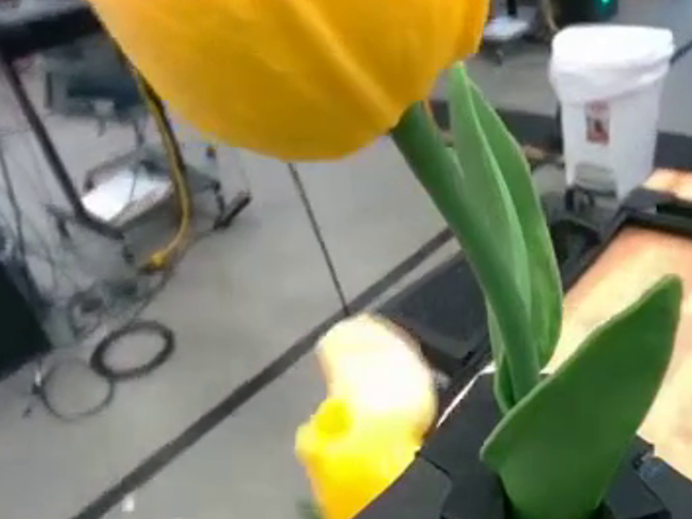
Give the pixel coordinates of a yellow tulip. (295,32)
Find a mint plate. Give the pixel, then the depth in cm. mint plate not found
